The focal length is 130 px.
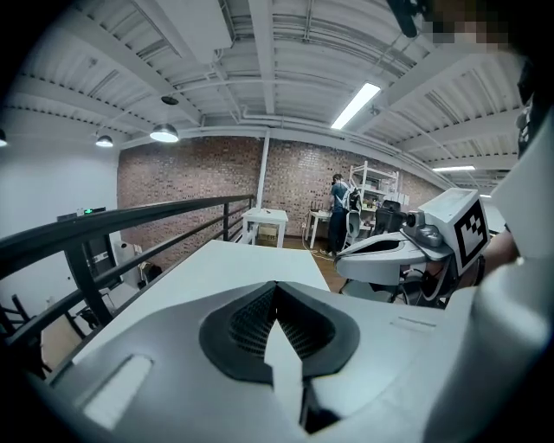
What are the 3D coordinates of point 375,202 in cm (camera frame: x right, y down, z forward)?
(206.4, -34.6, 230.8)

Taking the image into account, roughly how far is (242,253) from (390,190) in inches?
122.83

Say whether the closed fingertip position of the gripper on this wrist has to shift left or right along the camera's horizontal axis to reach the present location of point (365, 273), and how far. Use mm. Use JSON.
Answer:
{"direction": "right", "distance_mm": 85}

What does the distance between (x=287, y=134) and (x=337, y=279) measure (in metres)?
2.950

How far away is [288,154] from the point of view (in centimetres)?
273.1

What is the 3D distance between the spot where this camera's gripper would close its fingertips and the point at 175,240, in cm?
81.2

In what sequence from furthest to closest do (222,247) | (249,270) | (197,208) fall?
(197,208) → (222,247) → (249,270)

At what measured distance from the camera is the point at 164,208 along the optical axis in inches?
20.59

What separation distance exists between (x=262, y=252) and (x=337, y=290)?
4.487 feet

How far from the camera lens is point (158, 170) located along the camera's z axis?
2.841 metres

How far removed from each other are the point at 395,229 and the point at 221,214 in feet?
11.828

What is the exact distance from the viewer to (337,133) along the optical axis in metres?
2.237

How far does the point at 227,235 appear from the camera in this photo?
155.5 centimetres

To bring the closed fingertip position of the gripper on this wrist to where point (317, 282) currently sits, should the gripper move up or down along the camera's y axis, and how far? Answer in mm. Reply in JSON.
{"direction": "down", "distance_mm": 194}

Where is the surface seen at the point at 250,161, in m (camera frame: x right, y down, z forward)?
(-0.565, -1.312, 2.809)

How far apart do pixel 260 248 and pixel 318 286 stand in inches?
14.56

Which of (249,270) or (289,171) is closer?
(249,270)

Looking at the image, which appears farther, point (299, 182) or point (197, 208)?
point (299, 182)

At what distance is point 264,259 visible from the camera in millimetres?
603

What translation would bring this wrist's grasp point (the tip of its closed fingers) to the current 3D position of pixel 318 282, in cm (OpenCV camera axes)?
(15.7, 19.4, 35.3)

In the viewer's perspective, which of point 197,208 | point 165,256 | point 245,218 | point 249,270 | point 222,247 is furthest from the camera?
point 165,256

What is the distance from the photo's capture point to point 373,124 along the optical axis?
5.501ft

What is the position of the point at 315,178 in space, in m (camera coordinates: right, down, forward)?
(0.903, -0.905, 2.801)

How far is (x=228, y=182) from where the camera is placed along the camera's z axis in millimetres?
2916

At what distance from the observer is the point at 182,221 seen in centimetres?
309.9

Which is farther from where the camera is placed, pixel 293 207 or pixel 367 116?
pixel 293 207

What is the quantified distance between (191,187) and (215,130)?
4.990 feet
